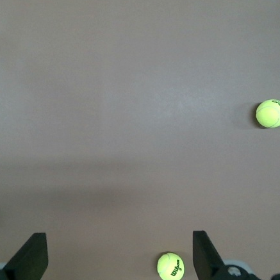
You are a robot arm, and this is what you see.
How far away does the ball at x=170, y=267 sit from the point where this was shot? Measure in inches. 23.5 inches
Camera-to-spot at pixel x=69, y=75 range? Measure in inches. 24.7 inches
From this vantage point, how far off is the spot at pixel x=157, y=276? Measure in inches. 25.9 inches
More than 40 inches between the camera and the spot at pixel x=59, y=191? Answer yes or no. No
